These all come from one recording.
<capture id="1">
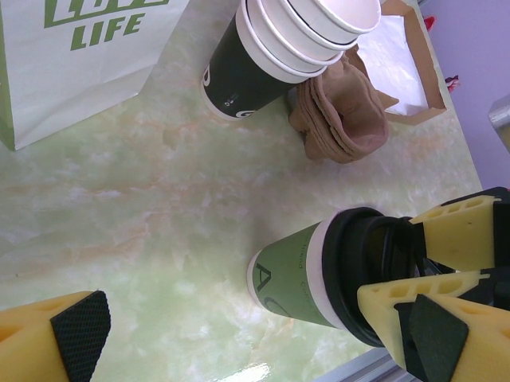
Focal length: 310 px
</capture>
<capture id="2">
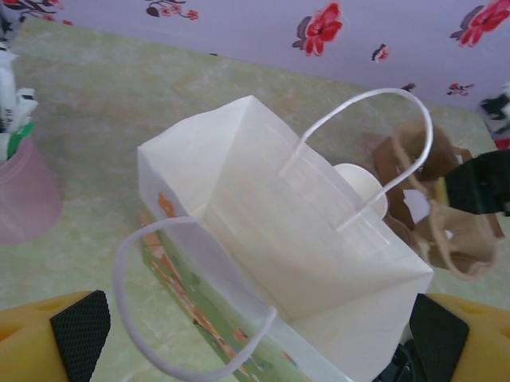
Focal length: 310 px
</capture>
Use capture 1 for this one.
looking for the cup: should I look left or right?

Right.

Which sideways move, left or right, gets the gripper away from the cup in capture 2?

Right.

